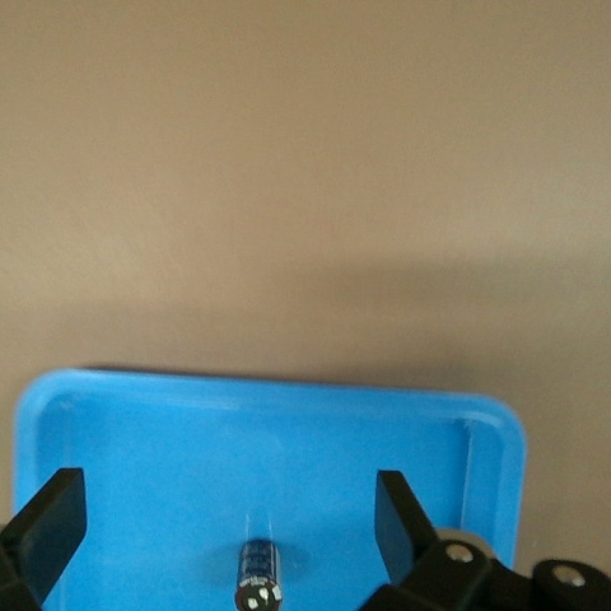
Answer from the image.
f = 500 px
How far does the arm still need to advance before the fingertips are even with the capacitor located at x=259, y=592? No need to be exact. Reply in plain English.
Close to 5 inches.

